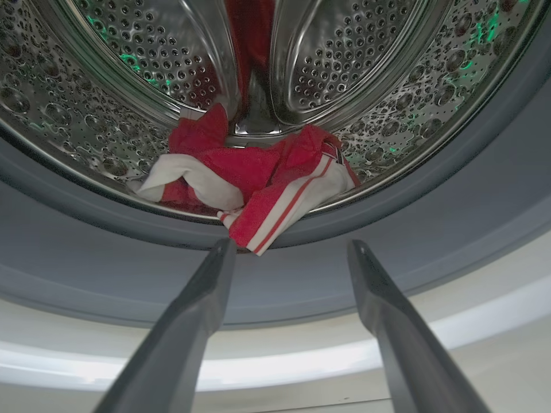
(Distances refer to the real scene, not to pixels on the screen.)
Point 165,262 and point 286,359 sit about 120 mm from each other.
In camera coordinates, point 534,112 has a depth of 104 mm.
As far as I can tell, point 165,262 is 171 mm from the camera.
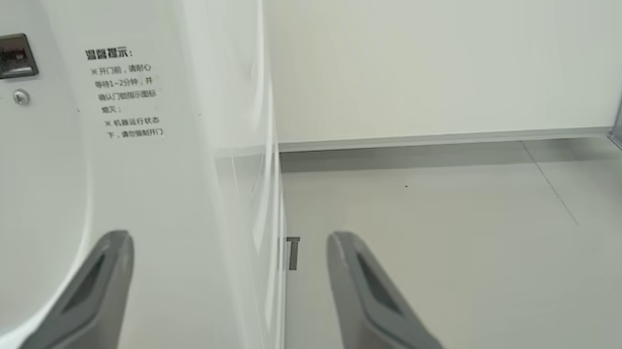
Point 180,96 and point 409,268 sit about 618 mm from each other.
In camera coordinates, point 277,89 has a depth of 900 mm.
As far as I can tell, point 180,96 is 235 mm from the camera.
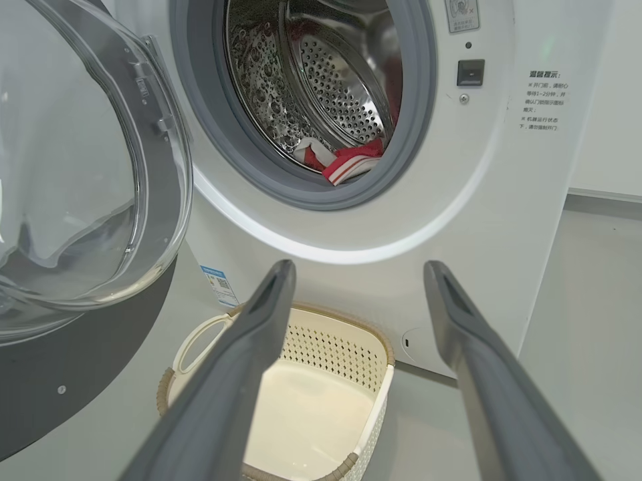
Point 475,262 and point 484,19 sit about 232 mm from each other.
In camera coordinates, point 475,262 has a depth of 367 mm.
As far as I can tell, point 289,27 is 730 mm from the camera.
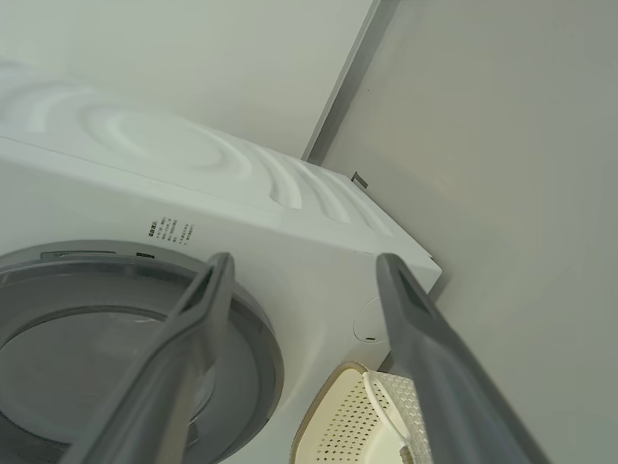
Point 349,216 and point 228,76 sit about 521 mm from each other.
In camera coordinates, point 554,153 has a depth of 537 mm.
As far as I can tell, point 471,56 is 762 mm from the camera.
